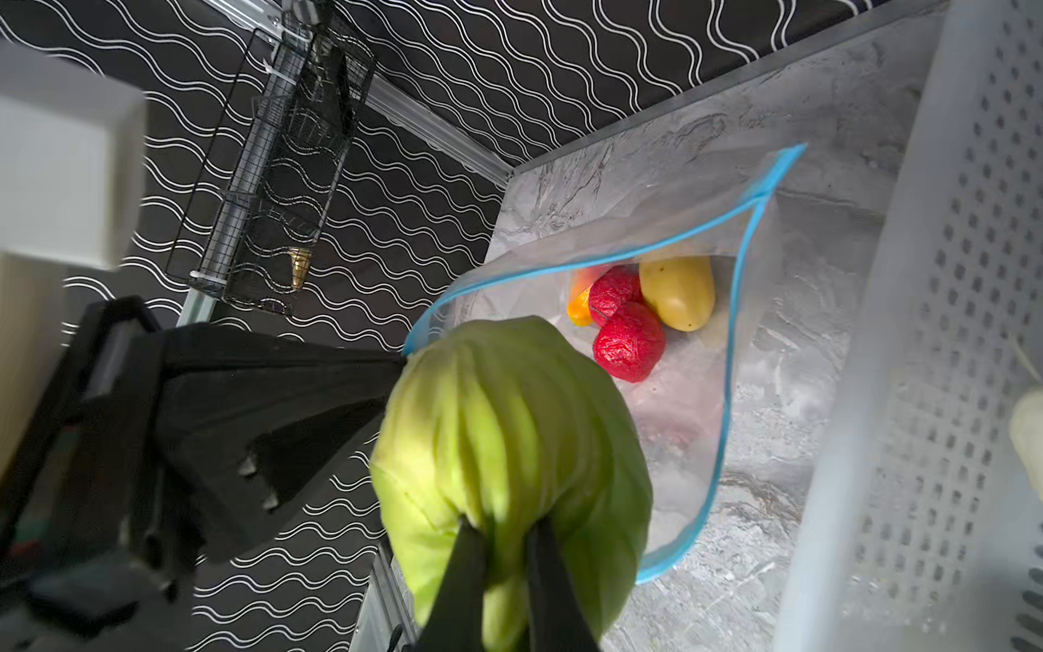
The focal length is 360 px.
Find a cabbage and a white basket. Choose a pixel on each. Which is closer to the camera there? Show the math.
Cabbage: at (508, 440), depth ≈ 8.4 cm
White basket: at (918, 562), depth ≈ 15.3 cm
Comparison: 8.4 < 15.3
Closer to the camera: cabbage
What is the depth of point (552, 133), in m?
0.60
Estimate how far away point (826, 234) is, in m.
0.26
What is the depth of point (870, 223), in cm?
23.9
